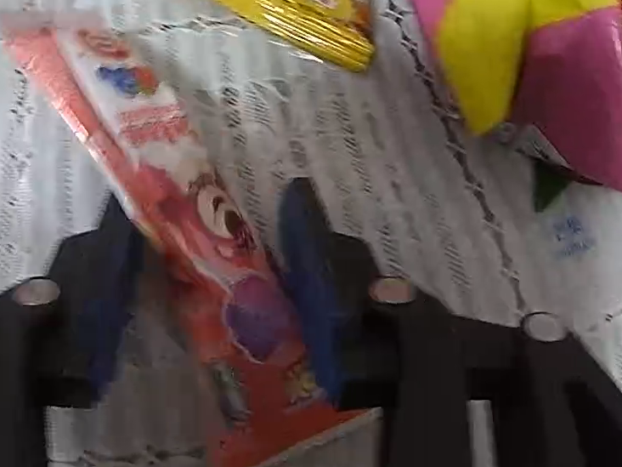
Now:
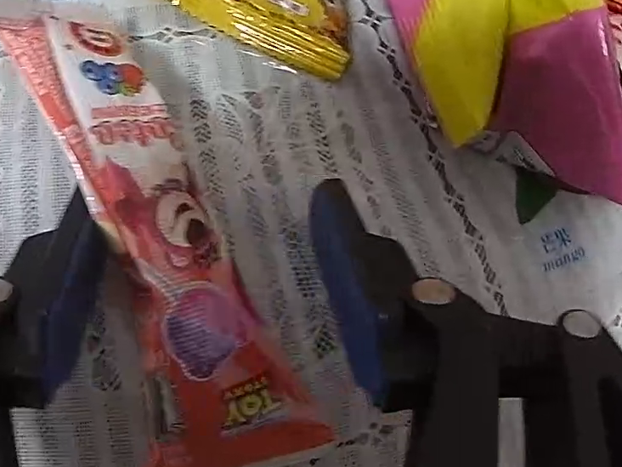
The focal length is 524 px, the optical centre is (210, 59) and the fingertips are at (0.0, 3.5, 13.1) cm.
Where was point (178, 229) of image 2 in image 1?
[219, 221]
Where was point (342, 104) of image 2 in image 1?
[367, 94]
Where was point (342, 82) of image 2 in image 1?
[367, 73]
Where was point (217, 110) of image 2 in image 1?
[247, 97]
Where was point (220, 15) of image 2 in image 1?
[250, 6]
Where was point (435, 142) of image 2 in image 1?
[455, 133]
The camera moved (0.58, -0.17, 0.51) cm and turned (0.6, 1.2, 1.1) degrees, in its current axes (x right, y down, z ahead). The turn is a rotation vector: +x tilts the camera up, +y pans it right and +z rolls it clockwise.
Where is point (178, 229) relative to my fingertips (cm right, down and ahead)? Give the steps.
Same point in image 1: (219, 221)
Lens distortion: too large to triangulate
Depth ≈ 9.8 cm
Right of the camera = (x - centre x) * depth / focal length = (178 - 210) * 9.8 / 524 = -0.6 cm
Down from the camera = (y - centre y) * depth / focal length = (229 - 59) * 9.8 / 524 = 3.2 cm
From the fingertips = (right, down, depth) - fingertips = (-0.6, 3.2, 9.8) - (0.0, 3.5, 13.1) = (-0.6, -0.3, -3.3) cm
If I closed now, would that point be between the fingertips? maybe
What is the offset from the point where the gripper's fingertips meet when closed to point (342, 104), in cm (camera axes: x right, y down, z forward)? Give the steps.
Same point in image 1: (367, 94)
Lens distortion: too large to triangulate
Depth ≈ 14.6 cm
Right of the camera = (x - centre x) * depth / focal length = (342 - 210) * 14.6 / 524 = 3.7 cm
Down from the camera = (y - centre y) * depth / focal length = (104 - 59) * 14.6 / 524 = 1.3 cm
From the fingertips = (right, down, depth) - fingertips = (3.7, 1.3, 14.6) - (0.0, 3.5, 13.1) = (3.7, -2.2, 1.5) cm
If I closed now, would that point be between the fingertips? no
